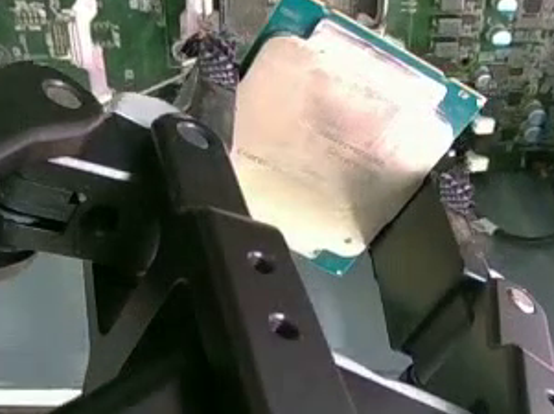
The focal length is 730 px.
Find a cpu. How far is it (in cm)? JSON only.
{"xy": [352, 144], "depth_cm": 14.4}
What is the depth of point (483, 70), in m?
0.327
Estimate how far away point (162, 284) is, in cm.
9.2
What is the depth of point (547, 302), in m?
0.281
